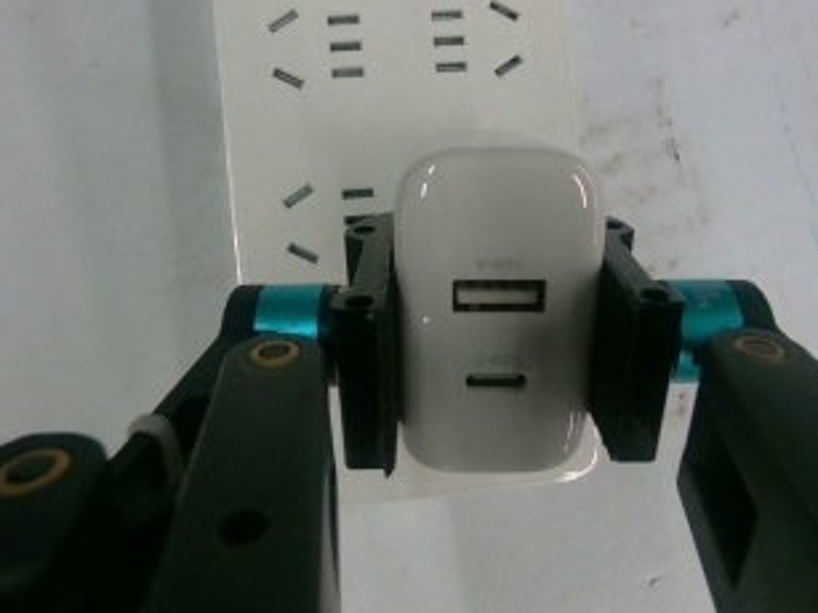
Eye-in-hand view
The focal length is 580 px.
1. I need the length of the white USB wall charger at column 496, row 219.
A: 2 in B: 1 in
A
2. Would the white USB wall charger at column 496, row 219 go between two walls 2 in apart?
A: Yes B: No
A
